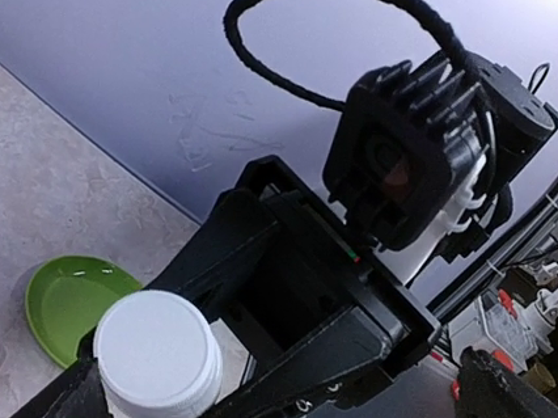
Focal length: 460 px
Horizontal alignment with the cap seen at [159, 354] requires moving which way, left or right?

Looks like left.

